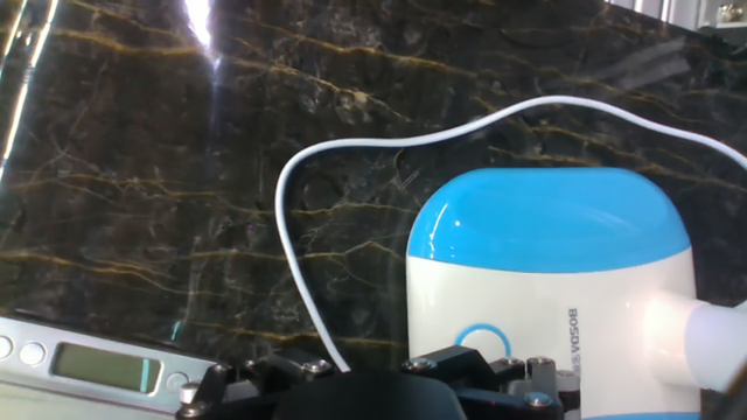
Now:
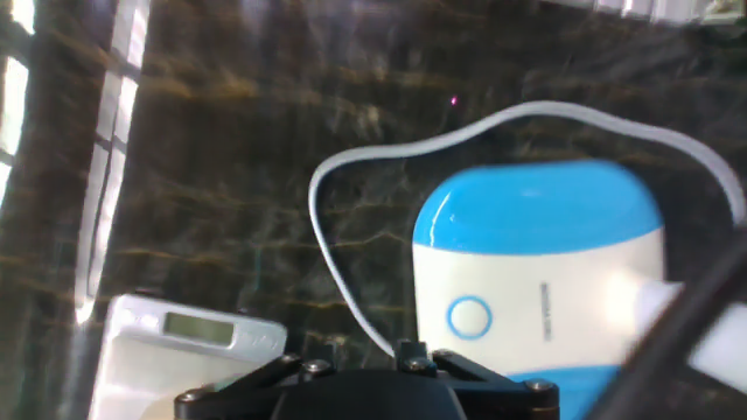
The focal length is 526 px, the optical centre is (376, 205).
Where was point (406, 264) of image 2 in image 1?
[397, 282]
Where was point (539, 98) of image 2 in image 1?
[550, 95]
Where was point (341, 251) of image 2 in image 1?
[313, 264]
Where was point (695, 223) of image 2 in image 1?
[715, 249]
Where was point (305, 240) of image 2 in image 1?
[265, 249]
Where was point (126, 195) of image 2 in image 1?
[14, 176]
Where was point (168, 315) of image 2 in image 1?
[62, 347]
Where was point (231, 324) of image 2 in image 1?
[155, 362]
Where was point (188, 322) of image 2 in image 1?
[92, 358]
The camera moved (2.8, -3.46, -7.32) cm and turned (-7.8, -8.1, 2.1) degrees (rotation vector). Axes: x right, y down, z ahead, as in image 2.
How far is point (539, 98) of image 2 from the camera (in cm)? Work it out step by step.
Match in image 1: (550, 95)
Lens distortion: small
Corrected for the turn = (550, 95) rotated by (7.8, 8.1, -2.1) degrees = (641, 0)
Disparity in x = 641 - 539 = 102 px
Pixels from centre = 641 - 376 = 265 px
Depth = (focal length * move right - pixels from centre * move ahead) / disparity = (526 * 2.8 - 265 * (-7.32)) / 102 = (1472.8 - (-1939.8)) / 102 = 3412.6 / 102 = 33.5 cm
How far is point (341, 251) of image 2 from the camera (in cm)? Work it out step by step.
Match in image 1: (313, 264)
Lens distortion: small
Corrected for the turn = (313, 264) rotated by (7.8, 8.1, -2.1) degrees = (389, 193)
Disparity in y = 193 - 251 = -58 px
Pixels from centre = 193 - 205 = -12 px
Depth = (focal length * move down - pixels from centre * move ahead) / disparity = (526 * (-3.46) - (-12) * (-7.32)) / (-58) = (-1819.96 - 87.84) / (-58) = -1907.8 / (-58) = 32.9 cm
